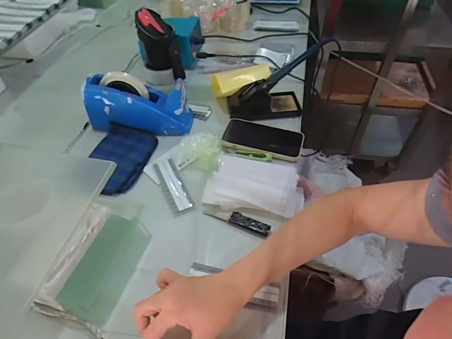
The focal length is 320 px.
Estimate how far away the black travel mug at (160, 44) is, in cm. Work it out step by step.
Edges: (139, 8), (184, 79)
Actual size: about 20.0 cm
Apparent size = sqrt((184 - 139)^2 + (79 - 8)^2) = 84 px
Distance from the camera = focal length * actual size / apparent size = 320 * 20.0 / 84 = 76.2 cm
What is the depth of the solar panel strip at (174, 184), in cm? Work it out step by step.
Edges: (159, 160), (185, 212)
Actual size: about 10.7 cm
Apparent size = sqrt((185 - 159)^2 + (212 - 160)^2) = 58 px
Distance from the camera = focal length * actual size / apparent size = 320 * 10.7 / 58 = 59.0 cm
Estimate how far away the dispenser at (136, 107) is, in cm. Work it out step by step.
Edges: (83, 104), (192, 111)
Actual size: about 22.6 cm
Apparent size = sqrt((192 - 83)^2 + (111 - 104)^2) = 109 px
Distance from the camera = focal length * actual size / apparent size = 320 * 22.6 / 109 = 66.3 cm
